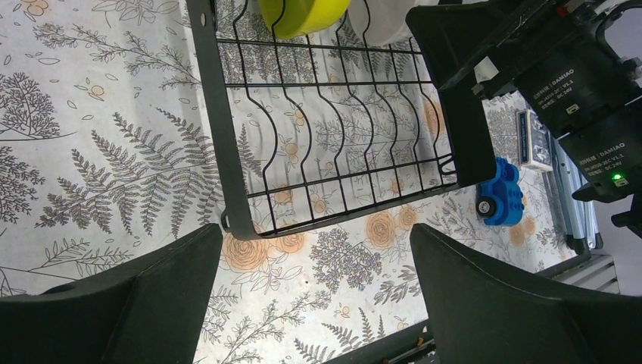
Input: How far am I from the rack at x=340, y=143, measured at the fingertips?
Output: The rack is 19.7 centimetres away.
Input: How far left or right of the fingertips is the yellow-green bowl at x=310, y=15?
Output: 0.7 centimetres left or so.
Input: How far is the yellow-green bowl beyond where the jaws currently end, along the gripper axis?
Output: Something like 16.9 centimetres.
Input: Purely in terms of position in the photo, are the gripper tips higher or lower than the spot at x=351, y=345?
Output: In the photo, the gripper tips appear higher than the spot at x=351, y=345.
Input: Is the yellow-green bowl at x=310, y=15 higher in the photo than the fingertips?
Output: Yes.
